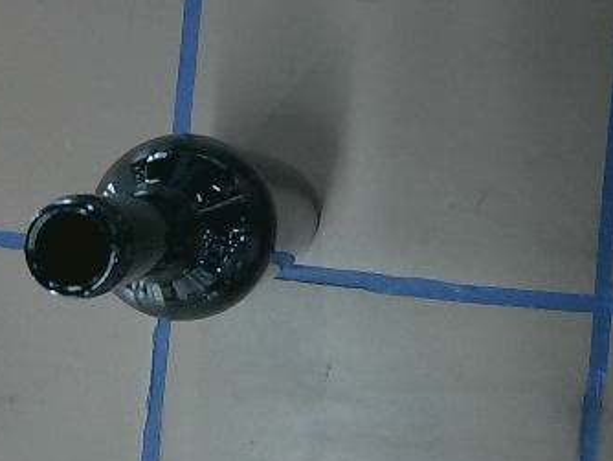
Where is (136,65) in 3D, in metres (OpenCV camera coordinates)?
(-0.095, -0.093, 0.483)

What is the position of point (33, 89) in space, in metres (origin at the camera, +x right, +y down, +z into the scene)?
(-0.155, -0.081, 0.492)

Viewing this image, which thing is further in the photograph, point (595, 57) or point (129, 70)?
point (129, 70)

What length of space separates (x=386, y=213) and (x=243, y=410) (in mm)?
137

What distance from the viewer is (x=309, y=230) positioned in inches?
18.15

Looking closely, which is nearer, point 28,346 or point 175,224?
point 175,224

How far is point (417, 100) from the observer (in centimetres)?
46.2

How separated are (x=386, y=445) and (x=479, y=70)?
0.701 ft

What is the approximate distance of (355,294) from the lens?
473mm

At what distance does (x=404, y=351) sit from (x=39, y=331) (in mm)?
209

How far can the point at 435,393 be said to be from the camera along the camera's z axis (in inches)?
18.53

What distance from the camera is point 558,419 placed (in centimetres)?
46.2

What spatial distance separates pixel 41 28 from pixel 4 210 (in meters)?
0.106

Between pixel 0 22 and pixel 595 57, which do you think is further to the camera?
pixel 0 22

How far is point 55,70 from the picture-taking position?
48.9 cm

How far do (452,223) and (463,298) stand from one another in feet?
0.138

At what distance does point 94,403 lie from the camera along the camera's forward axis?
1.633ft

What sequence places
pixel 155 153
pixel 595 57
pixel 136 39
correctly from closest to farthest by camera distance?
1. pixel 155 153
2. pixel 595 57
3. pixel 136 39

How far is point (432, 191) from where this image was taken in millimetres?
464

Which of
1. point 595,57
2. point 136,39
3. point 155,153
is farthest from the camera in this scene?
point 136,39

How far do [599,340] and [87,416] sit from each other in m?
0.290

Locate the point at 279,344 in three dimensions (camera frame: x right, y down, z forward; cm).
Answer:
(-1.5, 6.3, 48.1)

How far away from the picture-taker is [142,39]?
481mm
